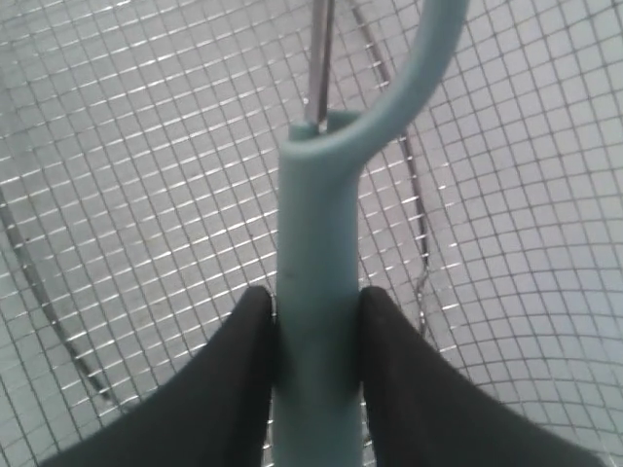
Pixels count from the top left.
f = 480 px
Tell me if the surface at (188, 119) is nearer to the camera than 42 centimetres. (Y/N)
Y
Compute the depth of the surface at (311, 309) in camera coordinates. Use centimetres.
10 centimetres
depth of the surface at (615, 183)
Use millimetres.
234 millimetres
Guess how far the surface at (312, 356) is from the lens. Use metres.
0.10 metres
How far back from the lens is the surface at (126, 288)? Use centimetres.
24 centimetres
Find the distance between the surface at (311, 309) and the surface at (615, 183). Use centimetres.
20 centimetres
